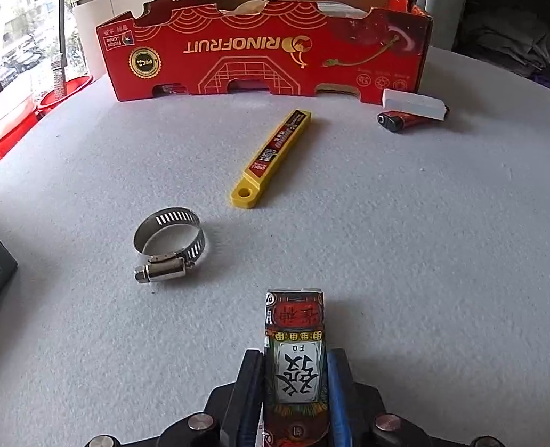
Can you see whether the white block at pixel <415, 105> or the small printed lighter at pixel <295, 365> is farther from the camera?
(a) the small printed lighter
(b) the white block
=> b
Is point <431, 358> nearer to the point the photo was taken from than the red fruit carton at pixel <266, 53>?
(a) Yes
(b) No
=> a
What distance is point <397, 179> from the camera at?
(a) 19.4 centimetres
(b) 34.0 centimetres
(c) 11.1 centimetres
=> a
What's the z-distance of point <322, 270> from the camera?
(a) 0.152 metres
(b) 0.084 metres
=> a
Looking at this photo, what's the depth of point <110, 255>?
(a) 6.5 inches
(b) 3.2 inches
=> a
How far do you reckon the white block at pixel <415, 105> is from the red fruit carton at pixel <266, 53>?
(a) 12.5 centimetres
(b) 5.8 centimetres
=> a
